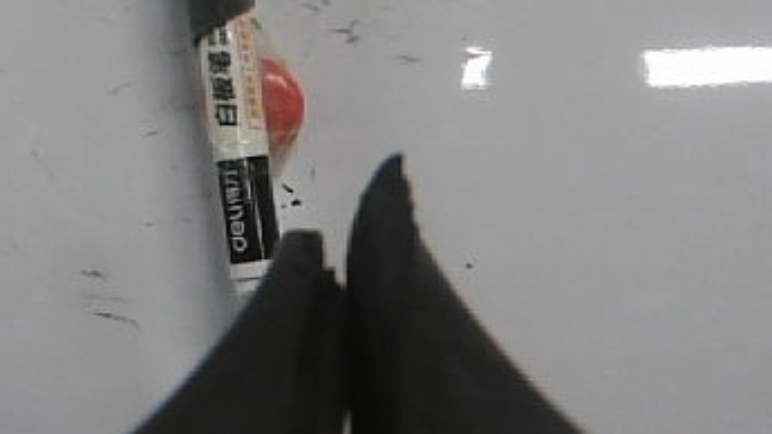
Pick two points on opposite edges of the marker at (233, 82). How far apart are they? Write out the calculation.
True size ≈ 1.6 cm
Opposite edges: (202, 88), (261, 78)
Apparent size = sqrt((261 - 202)^2 + (88 - 78)^2) = 60 px
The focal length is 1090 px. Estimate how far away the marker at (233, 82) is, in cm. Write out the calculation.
Depth = focal length * true size / apparent size = 1090 * 1.6 / 60 = 29.1 cm
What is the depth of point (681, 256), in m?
0.318
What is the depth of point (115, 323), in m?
0.318
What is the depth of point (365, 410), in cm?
10.3
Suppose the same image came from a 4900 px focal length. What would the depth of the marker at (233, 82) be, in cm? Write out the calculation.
Depth = focal length * true size / apparent size = 4900 * 1.6 / 60 = 130.7 cm
